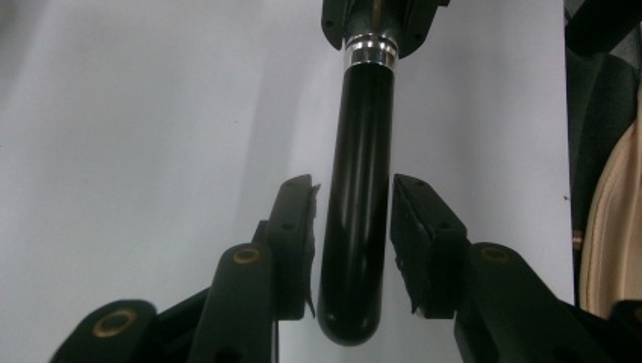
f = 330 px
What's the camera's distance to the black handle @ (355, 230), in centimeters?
8.1 centimeters
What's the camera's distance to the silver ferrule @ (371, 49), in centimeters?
8.9 centimeters
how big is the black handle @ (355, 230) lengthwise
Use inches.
2.8 inches
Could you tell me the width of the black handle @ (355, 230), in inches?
0.6 inches
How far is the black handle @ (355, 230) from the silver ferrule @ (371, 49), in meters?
0.049 meters
